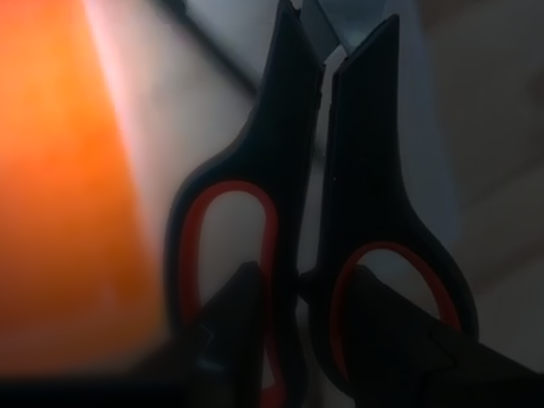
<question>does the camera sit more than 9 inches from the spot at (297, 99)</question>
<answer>No</answer>
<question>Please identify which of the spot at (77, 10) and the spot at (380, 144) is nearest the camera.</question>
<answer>The spot at (380, 144)</answer>
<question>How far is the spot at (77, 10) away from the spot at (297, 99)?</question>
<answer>Approximately 7.8 inches</answer>
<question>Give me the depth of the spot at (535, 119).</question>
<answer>Approximately 9.6 inches</answer>
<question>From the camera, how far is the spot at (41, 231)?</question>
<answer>Approximately 9.6 inches</answer>
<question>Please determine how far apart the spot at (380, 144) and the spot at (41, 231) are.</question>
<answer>Approximately 8.5 inches</answer>
